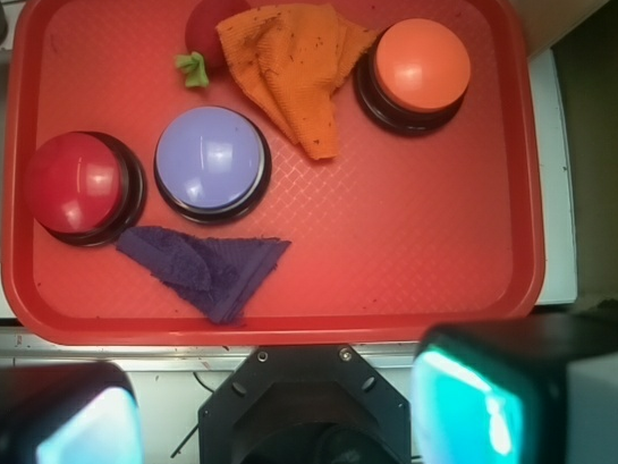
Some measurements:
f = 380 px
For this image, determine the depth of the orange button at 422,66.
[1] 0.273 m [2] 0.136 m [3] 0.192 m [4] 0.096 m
[1] 0.273 m
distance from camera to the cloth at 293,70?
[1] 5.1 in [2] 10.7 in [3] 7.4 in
[2] 10.7 in
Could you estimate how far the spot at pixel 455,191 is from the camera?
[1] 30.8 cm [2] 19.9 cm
[1] 30.8 cm
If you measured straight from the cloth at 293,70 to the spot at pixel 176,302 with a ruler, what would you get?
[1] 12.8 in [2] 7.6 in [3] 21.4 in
[2] 7.6 in
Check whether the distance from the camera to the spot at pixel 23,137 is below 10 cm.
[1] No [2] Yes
[1] No
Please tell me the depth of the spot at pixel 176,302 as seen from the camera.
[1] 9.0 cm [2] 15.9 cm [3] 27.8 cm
[3] 27.8 cm
